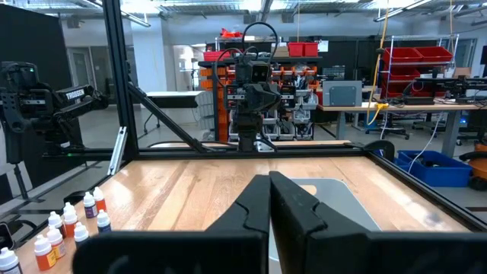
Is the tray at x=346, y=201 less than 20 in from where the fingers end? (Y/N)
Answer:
Y.
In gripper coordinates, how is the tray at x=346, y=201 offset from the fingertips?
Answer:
Right: 5.5 in, down: 6.2 in and forward: 8.3 in.
